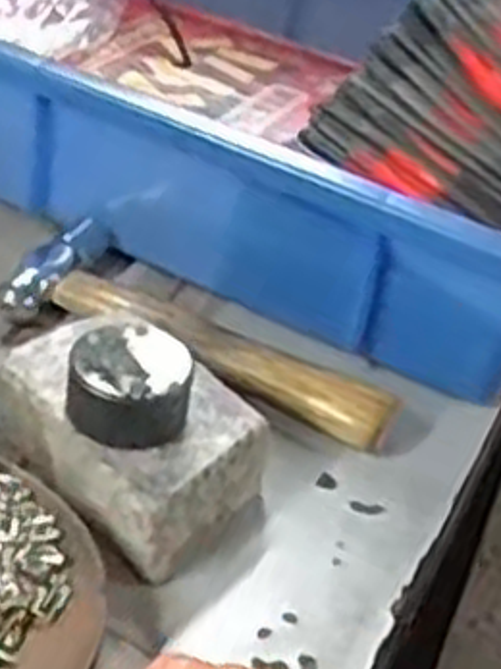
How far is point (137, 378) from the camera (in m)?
0.37
